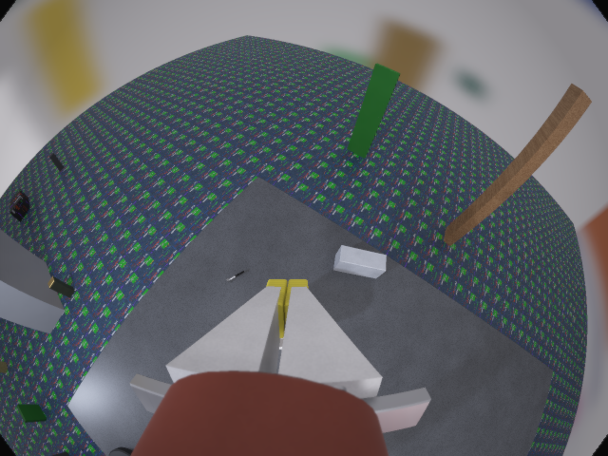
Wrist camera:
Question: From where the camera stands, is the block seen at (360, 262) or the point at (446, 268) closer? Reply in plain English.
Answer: It's the block seen at (360, 262).

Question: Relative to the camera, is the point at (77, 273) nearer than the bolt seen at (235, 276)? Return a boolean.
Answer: False

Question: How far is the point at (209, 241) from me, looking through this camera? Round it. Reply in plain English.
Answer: It's about 17 inches away.

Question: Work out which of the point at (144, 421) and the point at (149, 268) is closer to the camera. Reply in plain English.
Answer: The closer one is the point at (144, 421).

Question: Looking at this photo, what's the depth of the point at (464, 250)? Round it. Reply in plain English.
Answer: 65 inches from the camera.

